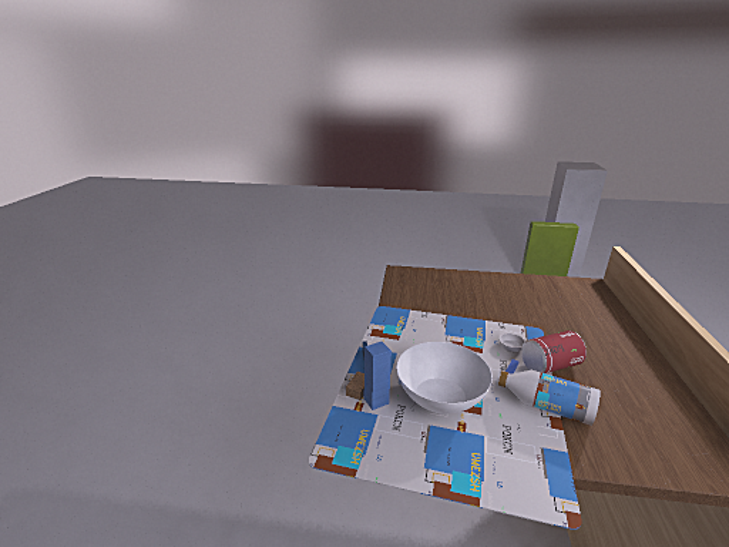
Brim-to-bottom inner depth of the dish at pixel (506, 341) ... 1.5 cm
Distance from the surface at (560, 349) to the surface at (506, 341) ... 14.3 cm
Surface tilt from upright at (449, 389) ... 89 deg
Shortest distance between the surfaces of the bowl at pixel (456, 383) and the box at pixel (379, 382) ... 1.6 cm
